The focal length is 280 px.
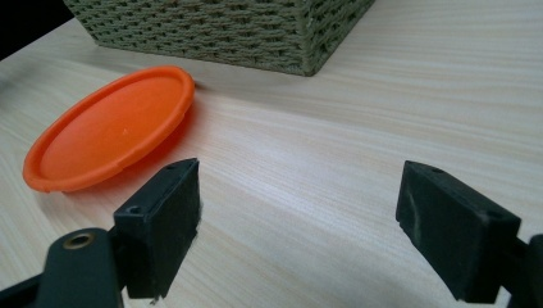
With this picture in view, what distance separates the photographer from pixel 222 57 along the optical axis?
27.7 centimetres

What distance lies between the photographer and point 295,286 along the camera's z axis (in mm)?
131

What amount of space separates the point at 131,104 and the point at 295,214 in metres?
0.20

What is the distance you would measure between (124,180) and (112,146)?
42 mm

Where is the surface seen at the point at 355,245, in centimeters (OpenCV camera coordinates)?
(4.1, 4.5, 13.5)

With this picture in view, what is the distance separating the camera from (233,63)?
0.902 ft

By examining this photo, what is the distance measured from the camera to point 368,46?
0.24 meters

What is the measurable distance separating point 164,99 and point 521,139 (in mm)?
256

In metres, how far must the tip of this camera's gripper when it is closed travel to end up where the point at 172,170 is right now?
0.05

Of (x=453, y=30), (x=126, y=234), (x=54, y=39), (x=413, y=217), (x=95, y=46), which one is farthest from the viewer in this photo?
(x=54, y=39)

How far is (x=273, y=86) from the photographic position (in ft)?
0.78

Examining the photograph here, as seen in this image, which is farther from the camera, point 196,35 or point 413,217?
point 196,35

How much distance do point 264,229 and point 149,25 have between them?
277 mm

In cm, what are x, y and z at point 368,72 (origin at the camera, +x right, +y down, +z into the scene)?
(7.5, -6.3, 21.6)

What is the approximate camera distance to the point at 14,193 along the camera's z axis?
23.8cm

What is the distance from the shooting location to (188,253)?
0.16 m

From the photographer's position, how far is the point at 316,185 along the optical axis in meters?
0.16

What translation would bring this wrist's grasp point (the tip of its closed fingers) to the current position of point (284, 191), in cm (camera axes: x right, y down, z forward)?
(-0.1, 1.6, 5.4)

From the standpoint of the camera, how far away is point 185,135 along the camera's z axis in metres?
0.23

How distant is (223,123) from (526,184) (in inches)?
7.39

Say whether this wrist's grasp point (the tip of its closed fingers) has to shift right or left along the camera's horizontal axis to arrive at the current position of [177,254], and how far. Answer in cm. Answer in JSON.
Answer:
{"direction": "left", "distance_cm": 3.5}

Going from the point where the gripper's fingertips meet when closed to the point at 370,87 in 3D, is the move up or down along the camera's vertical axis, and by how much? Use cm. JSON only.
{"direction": "up", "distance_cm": 5.5}

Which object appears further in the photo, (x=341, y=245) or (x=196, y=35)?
(x=196, y=35)

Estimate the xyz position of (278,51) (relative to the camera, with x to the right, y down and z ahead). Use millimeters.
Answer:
(6, -84, 230)

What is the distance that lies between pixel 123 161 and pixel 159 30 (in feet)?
0.62

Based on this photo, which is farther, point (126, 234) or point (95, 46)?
point (95, 46)

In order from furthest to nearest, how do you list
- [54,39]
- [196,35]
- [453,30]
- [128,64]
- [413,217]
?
[54,39], [128,64], [196,35], [453,30], [413,217]
